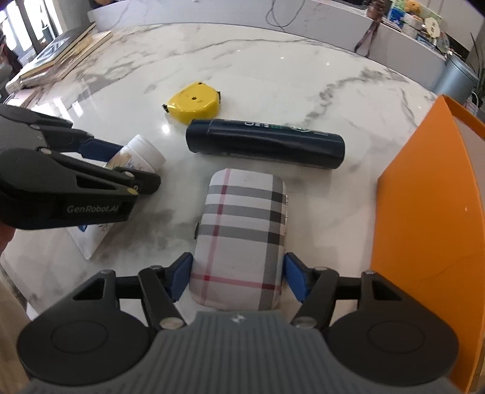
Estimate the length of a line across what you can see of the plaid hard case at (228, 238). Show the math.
True span ≈ 5.8 cm
Opposite edges: (195, 234), (284, 247)
Span in the image = sqrt((284 - 195)^2 + (247 - 234)^2) = 90 px
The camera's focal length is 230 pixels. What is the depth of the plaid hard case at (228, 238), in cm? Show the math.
Depth = focal length * true span / span in the image = 230 * 5.8 / 90 = 14.8 cm
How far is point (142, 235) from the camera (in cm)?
17.0
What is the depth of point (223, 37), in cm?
33.2
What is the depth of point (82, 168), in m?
0.10
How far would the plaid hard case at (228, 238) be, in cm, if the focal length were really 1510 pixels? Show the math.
Depth = focal length * true span / span in the image = 1510 * 5.8 / 90 = 97.3 cm
